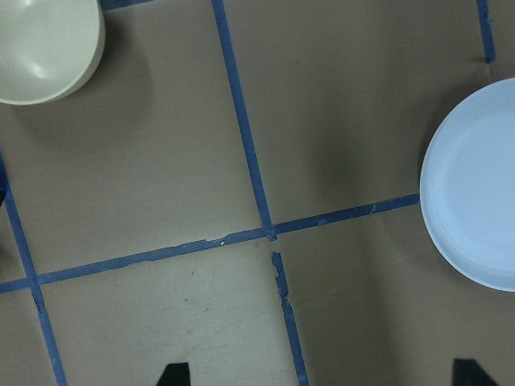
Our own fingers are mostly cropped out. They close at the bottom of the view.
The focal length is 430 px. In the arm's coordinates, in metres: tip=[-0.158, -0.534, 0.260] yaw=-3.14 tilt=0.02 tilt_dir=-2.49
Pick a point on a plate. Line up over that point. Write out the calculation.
Plate: pixel (504, 179)
Spot straight below the gripper: (292, 248)
Gap right in the picture: about 0.209 m
Gap up in the picture: about 0.068 m
Picture right, in the arm's axes = (cos(yaw), sin(yaw)) = (cos(-3.14), sin(-3.14)) = (-1.000, -0.002)
Picture up, in the arm's axes = (-sin(yaw), cos(yaw)) = (0.002, -1.000)
Move = gap right * picture right + gap up * picture up = 0.209 * (-1.000, -0.002) + 0.068 * (0.002, -1.000) = (-0.209, -0.068) m
New position = tip + move = (-0.158, -0.534) + (-0.209, -0.068) = (-0.367, -0.602) m
Length of the move = sqrt((-0.209)^2 + (-0.068)^2) = 0.220 m
Lined up before the move (within 0.02 m)? 0.220 >= 0.02, so no
